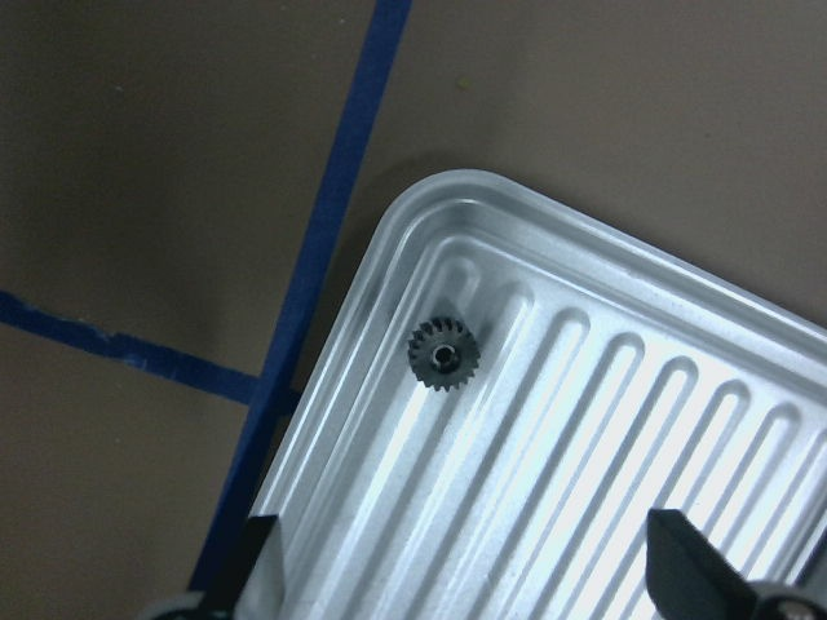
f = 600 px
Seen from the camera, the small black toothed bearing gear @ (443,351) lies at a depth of 0.189 metres.
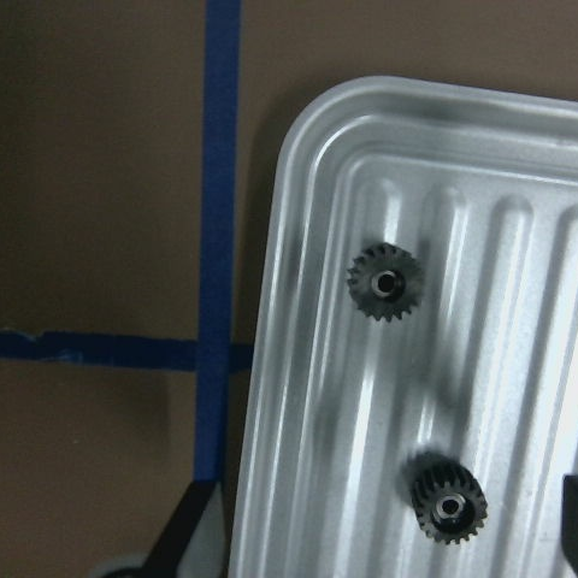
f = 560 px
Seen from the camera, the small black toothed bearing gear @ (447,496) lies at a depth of 0.179 metres.
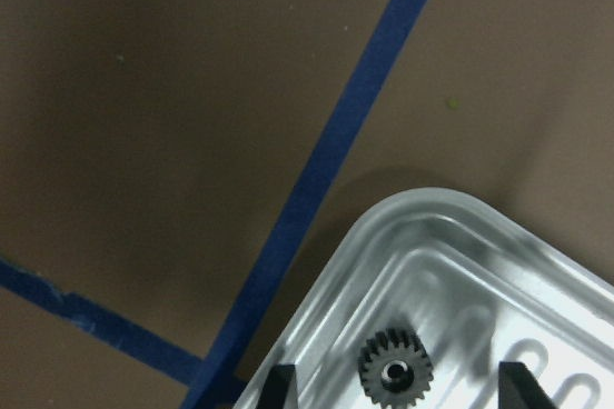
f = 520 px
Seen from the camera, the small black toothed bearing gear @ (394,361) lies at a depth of 0.164 metres.
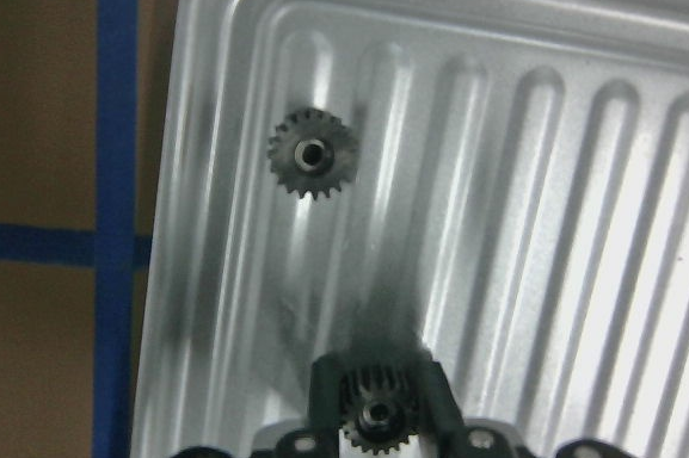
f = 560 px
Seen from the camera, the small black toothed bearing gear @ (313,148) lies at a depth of 0.146 metres.
